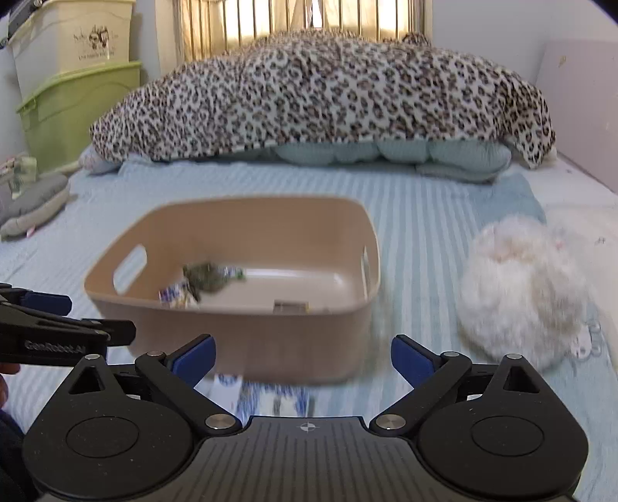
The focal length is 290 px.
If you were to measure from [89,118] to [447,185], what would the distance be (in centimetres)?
147.9

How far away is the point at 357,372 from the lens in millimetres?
281

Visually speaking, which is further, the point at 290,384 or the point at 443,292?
the point at 443,292

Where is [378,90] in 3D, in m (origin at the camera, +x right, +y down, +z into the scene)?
(0.167, -0.434, 0.582)

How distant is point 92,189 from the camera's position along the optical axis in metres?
0.737

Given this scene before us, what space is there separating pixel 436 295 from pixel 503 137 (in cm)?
59.6

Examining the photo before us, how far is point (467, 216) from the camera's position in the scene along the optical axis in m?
0.530

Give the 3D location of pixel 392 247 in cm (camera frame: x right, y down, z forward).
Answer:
(13.3, -3.7, 44.8)

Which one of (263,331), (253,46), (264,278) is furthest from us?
(253,46)

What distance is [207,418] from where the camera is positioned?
5.7 centimetres

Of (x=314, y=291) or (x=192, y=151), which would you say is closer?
(x=314, y=291)

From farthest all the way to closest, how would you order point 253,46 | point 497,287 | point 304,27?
point 304,27, point 253,46, point 497,287

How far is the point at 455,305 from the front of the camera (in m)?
0.339

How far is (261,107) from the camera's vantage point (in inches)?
26.55

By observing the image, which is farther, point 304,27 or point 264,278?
point 304,27

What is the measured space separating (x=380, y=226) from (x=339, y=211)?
0.569ft

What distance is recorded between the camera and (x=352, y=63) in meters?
0.582

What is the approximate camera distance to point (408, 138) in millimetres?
629

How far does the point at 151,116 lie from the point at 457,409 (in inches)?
40.87

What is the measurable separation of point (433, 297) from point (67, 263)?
2.171 ft

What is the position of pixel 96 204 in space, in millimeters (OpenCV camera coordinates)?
(-595, -185, 631)

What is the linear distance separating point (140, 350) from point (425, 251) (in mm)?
422

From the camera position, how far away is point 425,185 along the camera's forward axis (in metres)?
0.629
